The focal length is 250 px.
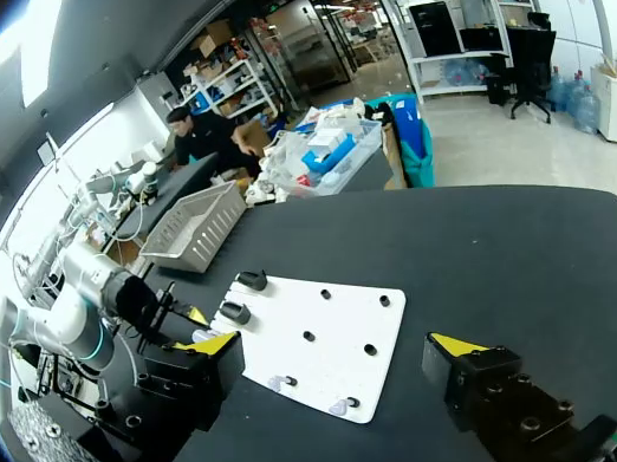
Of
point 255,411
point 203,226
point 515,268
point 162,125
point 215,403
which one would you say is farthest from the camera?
point 162,125

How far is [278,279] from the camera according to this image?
0.384 meters

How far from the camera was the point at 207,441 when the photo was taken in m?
0.239

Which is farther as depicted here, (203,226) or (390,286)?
(203,226)

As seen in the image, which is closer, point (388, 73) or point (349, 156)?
point (349, 156)

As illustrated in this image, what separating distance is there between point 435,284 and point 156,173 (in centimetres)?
161.2

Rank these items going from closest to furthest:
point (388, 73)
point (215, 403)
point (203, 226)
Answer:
point (215, 403), point (203, 226), point (388, 73)

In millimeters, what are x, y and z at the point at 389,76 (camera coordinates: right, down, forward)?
(1312, -2706, 3543)

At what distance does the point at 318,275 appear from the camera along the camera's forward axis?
362 mm

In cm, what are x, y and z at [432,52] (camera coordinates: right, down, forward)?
(125.8, -197.5, 194.3)

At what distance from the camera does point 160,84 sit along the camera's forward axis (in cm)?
386.9

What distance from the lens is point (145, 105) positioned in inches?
146.98

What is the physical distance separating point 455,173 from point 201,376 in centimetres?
178.9

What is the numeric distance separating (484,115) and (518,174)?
3.380 feet

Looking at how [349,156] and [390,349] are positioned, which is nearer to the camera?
[390,349]

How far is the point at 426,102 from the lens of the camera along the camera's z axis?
249.0 centimetres

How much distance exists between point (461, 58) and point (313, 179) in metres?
2.653

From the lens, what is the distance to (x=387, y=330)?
24.8 centimetres

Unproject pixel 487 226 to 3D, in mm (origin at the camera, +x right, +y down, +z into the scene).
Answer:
(241, -10, 275)

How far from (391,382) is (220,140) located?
1.931 metres

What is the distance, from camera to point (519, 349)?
160mm

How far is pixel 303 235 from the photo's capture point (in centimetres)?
44.7

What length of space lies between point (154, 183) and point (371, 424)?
1687 millimetres
